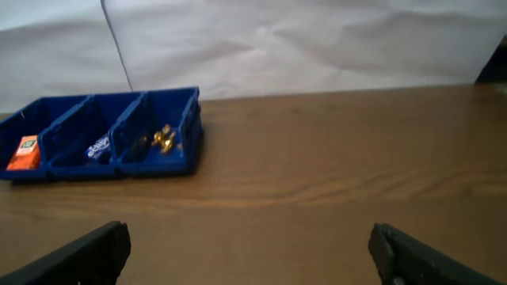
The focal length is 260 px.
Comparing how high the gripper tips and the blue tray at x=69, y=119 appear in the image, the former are lower.
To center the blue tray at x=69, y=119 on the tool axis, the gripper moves 28.8 cm to the left and 8.0 cm down.
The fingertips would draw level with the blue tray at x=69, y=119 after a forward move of 28.9 cm.
